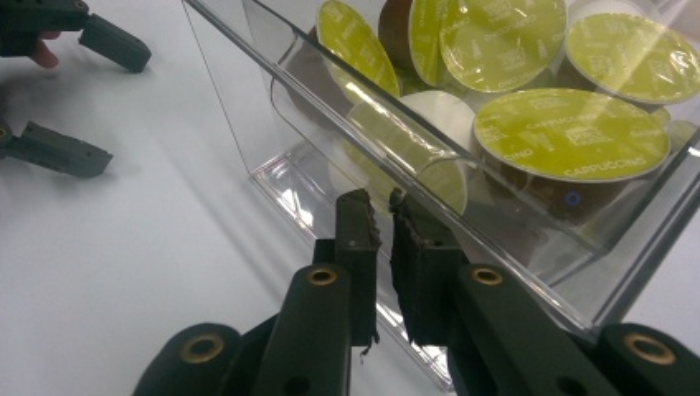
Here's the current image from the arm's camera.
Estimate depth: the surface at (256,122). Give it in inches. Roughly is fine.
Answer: Around 10 inches
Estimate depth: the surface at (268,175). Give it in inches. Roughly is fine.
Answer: Around 9 inches
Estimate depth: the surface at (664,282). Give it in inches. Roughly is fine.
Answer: Around 7 inches
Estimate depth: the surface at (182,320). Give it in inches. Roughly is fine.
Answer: Around 7 inches
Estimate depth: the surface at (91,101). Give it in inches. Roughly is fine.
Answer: Around 10 inches
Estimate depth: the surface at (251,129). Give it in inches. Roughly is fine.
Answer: Around 9 inches
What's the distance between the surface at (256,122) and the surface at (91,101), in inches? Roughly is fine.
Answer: Around 5 inches
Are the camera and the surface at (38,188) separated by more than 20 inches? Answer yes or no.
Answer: No
